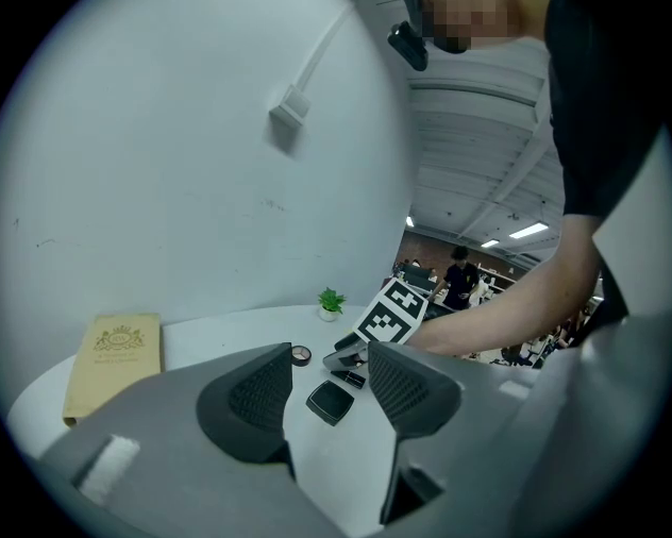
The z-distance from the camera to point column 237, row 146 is 10.5 in.
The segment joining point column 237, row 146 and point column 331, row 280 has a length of 26.2 in.
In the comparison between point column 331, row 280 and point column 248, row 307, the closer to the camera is point column 248, row 307.
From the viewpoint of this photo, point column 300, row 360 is 12.1 in away.
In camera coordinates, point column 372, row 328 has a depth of 7.9 in.
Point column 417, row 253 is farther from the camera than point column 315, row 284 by 166.2 in.
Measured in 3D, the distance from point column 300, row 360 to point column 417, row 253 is 213.5 in.
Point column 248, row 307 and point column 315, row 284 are 12.6 in apart.
